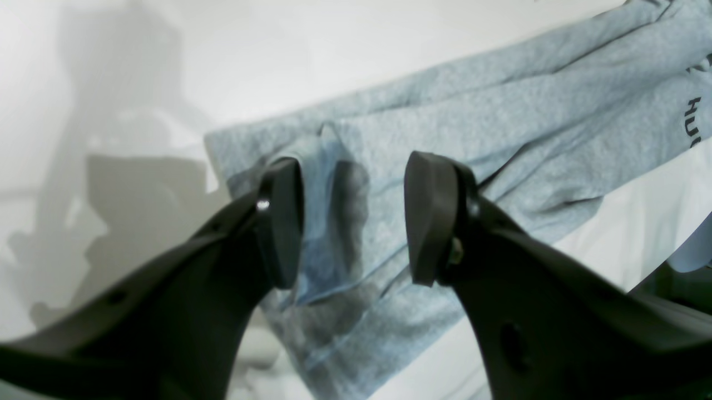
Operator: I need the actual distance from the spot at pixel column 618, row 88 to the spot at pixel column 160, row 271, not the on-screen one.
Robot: 0.324 metres.
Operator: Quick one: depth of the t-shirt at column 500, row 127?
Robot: 0.196 metres.
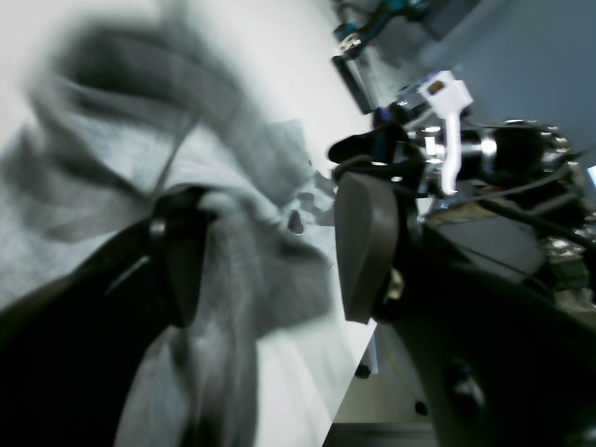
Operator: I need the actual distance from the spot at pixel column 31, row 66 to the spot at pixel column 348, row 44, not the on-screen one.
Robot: 0.614 metres.
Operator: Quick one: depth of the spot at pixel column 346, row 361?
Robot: 0.368 metres.
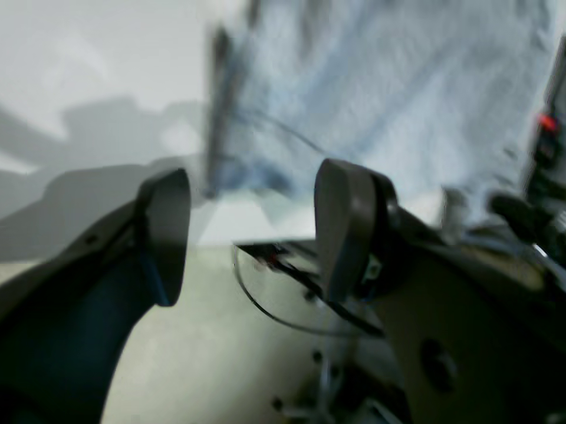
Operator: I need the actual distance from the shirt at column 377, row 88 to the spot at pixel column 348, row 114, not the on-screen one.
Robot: 0.034 metres.
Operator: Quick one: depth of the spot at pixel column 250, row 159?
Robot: 0.164 metres.
